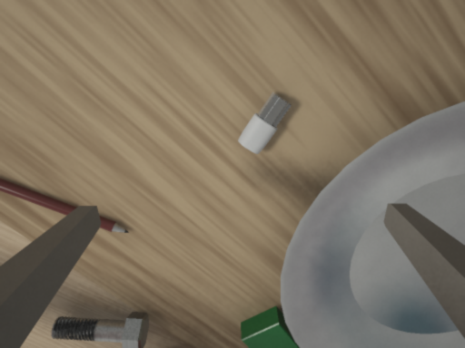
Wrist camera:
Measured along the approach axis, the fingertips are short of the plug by 6.9 centimetres.
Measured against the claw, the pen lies left.
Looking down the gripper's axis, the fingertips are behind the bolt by 6.1 centimetres.
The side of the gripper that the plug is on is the right.
